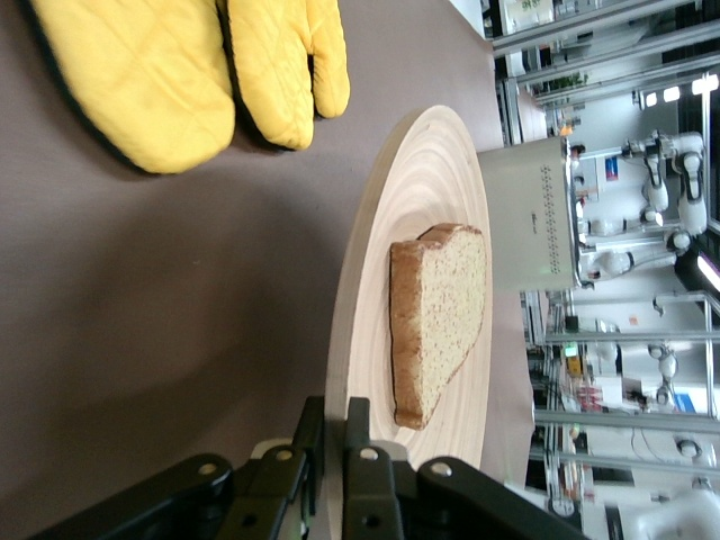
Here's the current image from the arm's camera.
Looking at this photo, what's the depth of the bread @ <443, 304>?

Maybe 9 in.

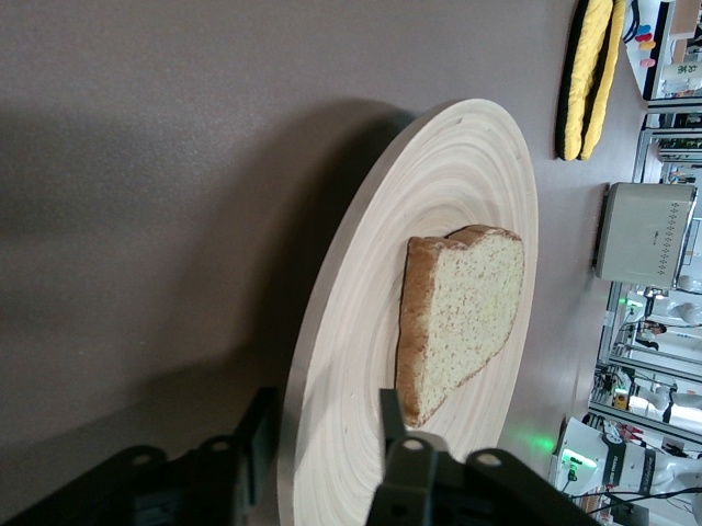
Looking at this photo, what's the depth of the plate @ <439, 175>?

Maybe 9 in.

